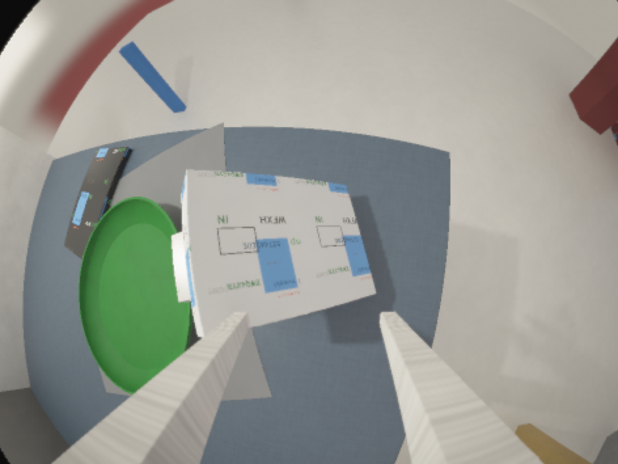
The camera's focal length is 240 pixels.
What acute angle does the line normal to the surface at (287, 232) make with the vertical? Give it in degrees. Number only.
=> 43
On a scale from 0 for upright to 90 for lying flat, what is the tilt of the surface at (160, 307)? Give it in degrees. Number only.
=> 90
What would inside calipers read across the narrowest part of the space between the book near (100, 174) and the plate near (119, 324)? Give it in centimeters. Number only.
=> 1.7
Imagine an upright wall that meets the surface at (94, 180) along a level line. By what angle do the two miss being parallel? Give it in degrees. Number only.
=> 90
